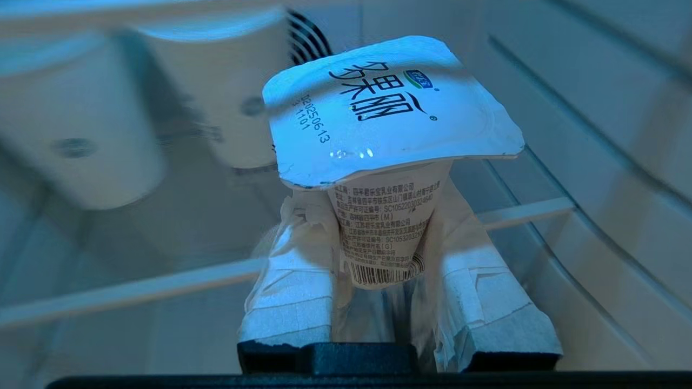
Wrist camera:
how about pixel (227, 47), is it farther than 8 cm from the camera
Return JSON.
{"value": true}
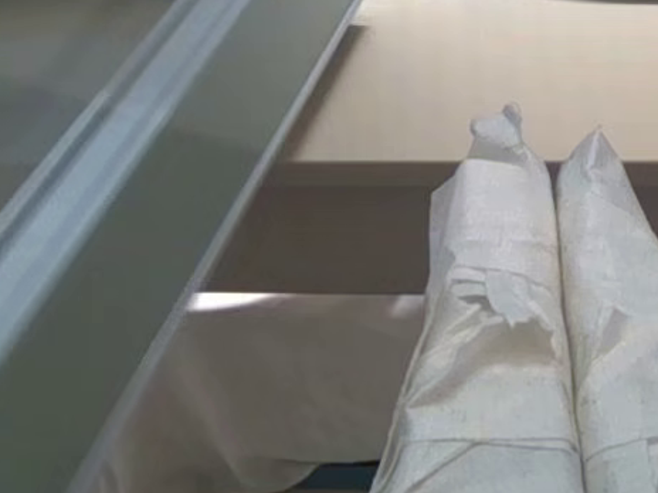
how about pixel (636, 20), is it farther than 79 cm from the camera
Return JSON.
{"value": false}
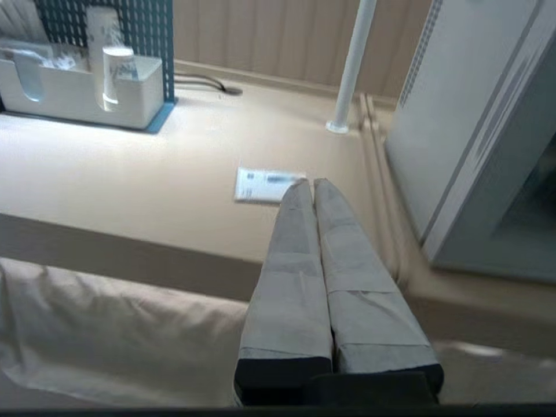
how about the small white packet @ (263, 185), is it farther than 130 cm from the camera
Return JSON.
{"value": false}
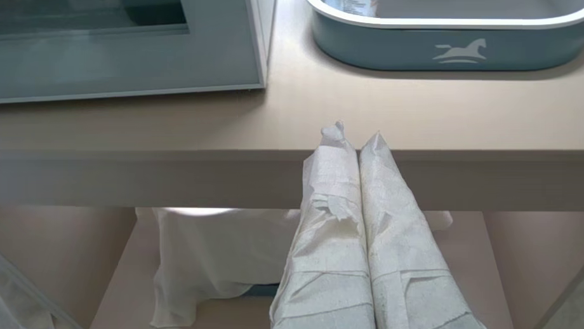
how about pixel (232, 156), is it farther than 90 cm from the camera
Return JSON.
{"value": false}
